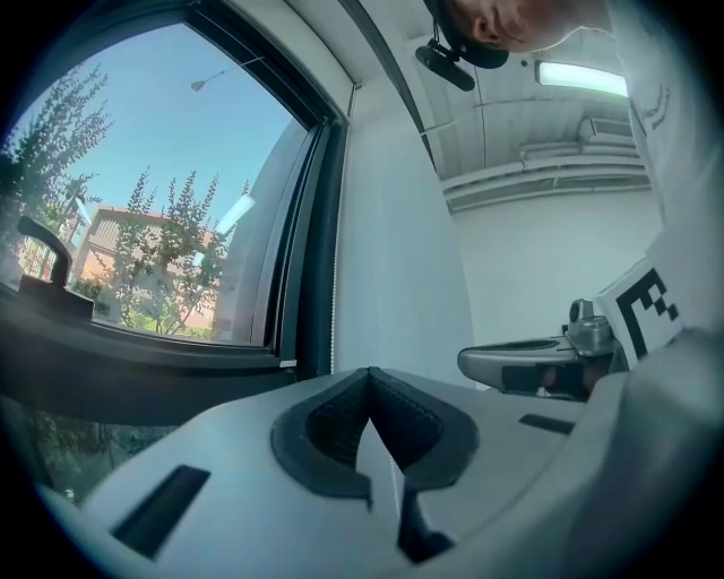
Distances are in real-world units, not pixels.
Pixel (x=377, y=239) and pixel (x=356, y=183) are 19 cm apart.
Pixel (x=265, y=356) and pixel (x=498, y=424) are 27 cm apart.
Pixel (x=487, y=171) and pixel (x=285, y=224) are 181 cm apart.
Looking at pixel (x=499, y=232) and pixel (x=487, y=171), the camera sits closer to pixel (x=487, y=171).
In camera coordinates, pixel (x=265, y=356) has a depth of 22 cm.
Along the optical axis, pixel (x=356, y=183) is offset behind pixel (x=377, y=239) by 8 cm.
